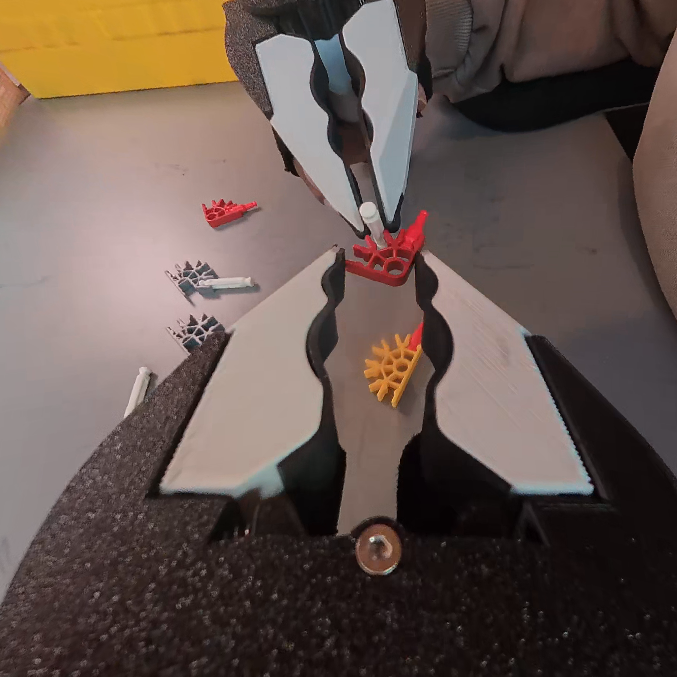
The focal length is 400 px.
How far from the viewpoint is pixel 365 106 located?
0.495 ft

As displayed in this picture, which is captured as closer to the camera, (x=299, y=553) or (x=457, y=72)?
(x=299, y=553)

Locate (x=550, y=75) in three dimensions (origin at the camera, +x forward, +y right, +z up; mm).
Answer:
(270, 165, 206)

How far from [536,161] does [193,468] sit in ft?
0.964

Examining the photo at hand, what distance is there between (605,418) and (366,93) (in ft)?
0.479

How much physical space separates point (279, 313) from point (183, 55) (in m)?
0.416

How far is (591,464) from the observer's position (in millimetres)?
65

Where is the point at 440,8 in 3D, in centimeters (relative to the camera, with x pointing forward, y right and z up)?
(22.9, 6.6, 21.6)

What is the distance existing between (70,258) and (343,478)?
9.93 inches

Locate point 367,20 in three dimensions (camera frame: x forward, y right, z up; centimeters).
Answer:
(15.7, 1.3, 13.8)

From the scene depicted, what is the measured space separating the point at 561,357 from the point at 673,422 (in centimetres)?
12.9

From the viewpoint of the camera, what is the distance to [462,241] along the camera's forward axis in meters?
0.237

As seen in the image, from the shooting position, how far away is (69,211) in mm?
332

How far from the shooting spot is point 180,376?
0.293 feet

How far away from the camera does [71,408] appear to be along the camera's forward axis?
0.769 ft

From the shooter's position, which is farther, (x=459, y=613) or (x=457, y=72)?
(x=457, y=72)

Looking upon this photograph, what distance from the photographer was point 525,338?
0.091 m

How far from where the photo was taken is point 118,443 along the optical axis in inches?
3.04

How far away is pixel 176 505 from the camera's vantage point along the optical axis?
6.8 cm
